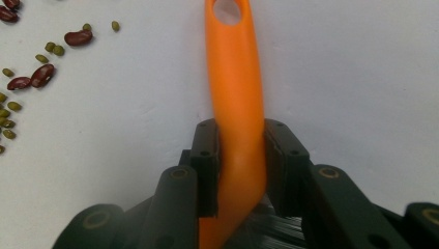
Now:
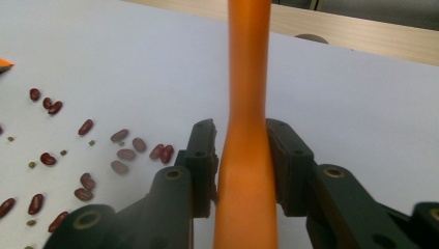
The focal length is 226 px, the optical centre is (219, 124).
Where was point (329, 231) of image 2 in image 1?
on the gripper
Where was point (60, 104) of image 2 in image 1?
out of view
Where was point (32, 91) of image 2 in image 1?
out of view
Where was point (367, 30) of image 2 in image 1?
out of view
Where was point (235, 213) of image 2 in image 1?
moved
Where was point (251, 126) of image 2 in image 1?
moved
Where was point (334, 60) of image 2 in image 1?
out of view
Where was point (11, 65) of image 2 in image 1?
out of view
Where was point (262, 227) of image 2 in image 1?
moved
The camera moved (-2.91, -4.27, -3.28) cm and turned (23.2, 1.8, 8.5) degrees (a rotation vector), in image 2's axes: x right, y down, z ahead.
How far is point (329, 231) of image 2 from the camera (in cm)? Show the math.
Match in image 1: it moves with the camera, so can't triangulate
Depth ≈ 6.0 cm
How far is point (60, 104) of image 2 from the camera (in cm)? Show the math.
Match in image 1: out of view, so can't triangulate
Depth ≈ 22.7 cm
